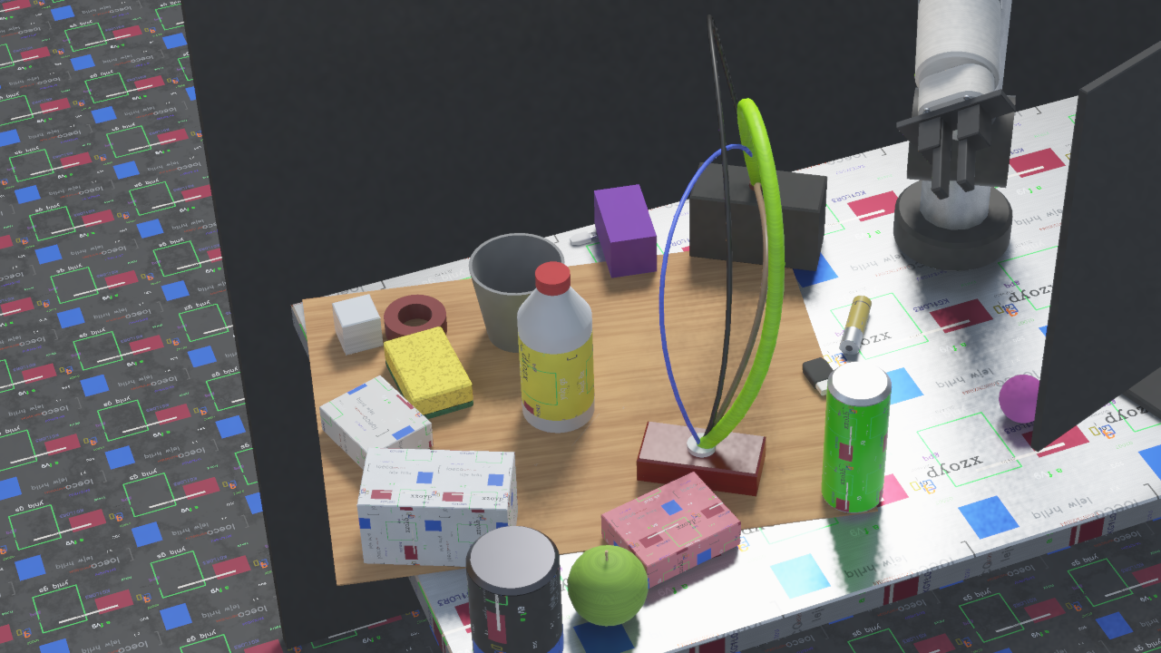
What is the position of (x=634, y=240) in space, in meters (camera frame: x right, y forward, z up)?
(0.051, 2.302, 0.081)

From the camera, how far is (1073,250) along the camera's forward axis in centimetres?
187.7

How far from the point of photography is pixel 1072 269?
1892 mm

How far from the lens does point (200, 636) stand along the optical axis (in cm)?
304.8

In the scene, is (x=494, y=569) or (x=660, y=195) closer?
(x=494, y=569)

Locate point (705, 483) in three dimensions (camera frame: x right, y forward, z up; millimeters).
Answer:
(107, 2107, -135)

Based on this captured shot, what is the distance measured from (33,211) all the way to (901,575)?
201.6 cm

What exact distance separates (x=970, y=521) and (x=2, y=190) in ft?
6.820

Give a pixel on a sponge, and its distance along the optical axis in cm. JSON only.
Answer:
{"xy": [428, 373], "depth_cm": 219.2}

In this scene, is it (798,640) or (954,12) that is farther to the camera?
(798,640)

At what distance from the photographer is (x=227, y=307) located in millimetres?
3512

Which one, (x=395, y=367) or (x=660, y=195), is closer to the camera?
(x=395, y=367)

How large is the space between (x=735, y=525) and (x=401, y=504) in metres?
0.279

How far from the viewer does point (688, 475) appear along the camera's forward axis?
6.850 feet

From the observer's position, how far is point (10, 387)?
3.398 metres

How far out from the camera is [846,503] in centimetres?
207.7

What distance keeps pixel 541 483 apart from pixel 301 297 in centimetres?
64.2

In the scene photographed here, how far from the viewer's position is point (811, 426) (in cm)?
216.9
